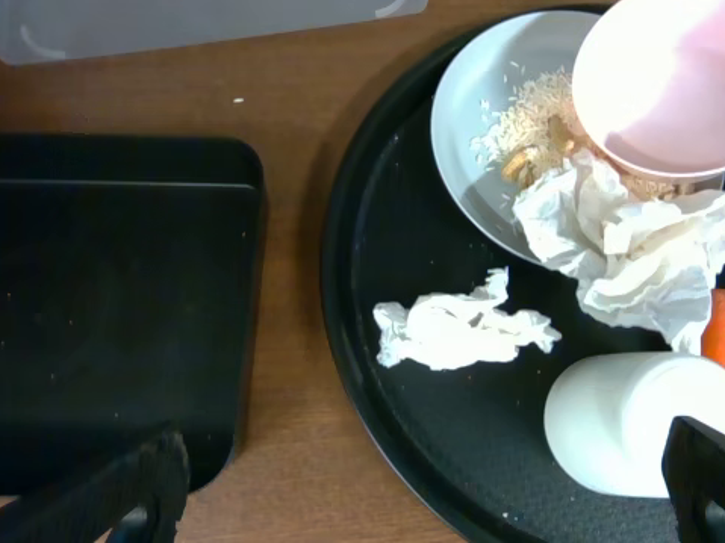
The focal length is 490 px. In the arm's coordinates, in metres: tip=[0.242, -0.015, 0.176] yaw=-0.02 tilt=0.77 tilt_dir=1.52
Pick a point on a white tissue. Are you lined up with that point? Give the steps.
White tissue: pixel (645, 250)
Going straight down, the gripper lands at: (417, 437)
Offset right in the image ≈ 0.113 m
Offset up in the image ≈ 0.091 m
Image right, in the arm's axes = (cos(yaw), sin(yaw)) = (cos(-0.02), sin(-0.02)) = (1.000, -0.020)
Image up, in the arm's axes = (-sin(yaw), cos(yaw)) = (0.020, 1.000)
Move = offset right × image right + offset up × image up = 0.113 × (1.000, -0.020) + 0.091 × (0.020, 1.000) = (0.115, 0.089) m
Goal = tip + move = (0.242, -0.015) + (0.115, 0.089) = (0.357, 0.074) m
Distance to move = √(0.115² + 0.089²) = 0.145 m
Lined up (within 0.02 m)? 0.145 ≥ 0.02, so no
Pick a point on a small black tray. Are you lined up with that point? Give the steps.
Small black tray: pixel (453, 421)
Going straight down, the gripper lands at: (417, 437)
Offset right in the image ≈ 0.020 m
Offset up in the image ≈ 0.009 m
Image right, in the arm's axes = (cos(yaw), sin(yaw)) = (cos(-0.02), sin(-0.02)) = (1.000, -0.020)
Image up, in the arm's axes = (-sin(yaw), cos(yaw)) = (0.020, 1.000)
Move = offset right × image right + offset up × image up = 0.020 × (1.000, -0.020) + 0.009 × (0.020, 1.000) = (0.020, 0.009) m
Goal = tip + move = (0.242, -0.015) + (0.020, 0.009) = (0.262, -0.006) m
Distance to move = √(0.020² + 0.009²) = 0.022 m
Lined up (within 0.02 m)? 0.022 ≥ 0.02, so no
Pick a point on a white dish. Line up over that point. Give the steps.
White dish: pixel (535, 41)
Going straight down, the gripper lands at: (417, 437)
Offset right in the image ≈ 0.075 m
Offset up in the image ≈ 0.259 m
Image right, in the arm's axes = (cos(yaw), sin(yaw)) = (cos(-0.02), sin(-0.02)) = (1.000, -0.020)
Image up, in the arm's axes = (-sin(yaw), cos(yaw)) = (0.020, 1.000)
Move = offset right × image right + offset up × image up = 0.075 × (1.000, -0.020) + 0.259 × (0.020, 1.000) = (0.080, 0.258) m
Goal = tip + move = (0.242, -0.015) + (0.080, 0.258) = (0.322, 0.243) m
Distance to move = √(0.080² + 0.258²) = 0.270 m
Lined up already (within 0.02 m)? 0.270 ≥ 0.02, so no
